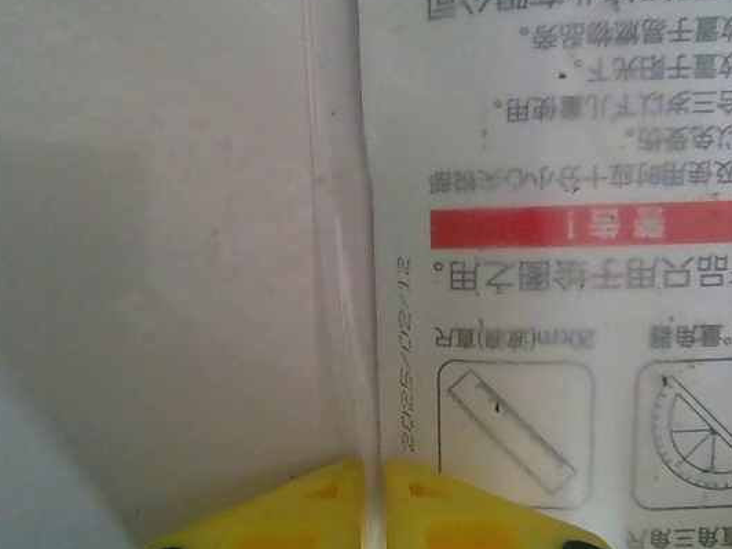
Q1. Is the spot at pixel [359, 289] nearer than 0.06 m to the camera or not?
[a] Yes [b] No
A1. [b]

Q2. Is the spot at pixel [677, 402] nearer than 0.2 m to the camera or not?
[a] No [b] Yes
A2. [b]

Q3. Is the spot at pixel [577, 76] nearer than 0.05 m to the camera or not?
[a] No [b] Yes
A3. [a]

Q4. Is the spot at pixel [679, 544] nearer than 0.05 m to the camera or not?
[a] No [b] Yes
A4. [a]

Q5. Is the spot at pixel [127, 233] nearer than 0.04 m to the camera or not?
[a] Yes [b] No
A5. [b]

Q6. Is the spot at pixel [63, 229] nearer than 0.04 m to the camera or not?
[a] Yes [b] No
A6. [b]

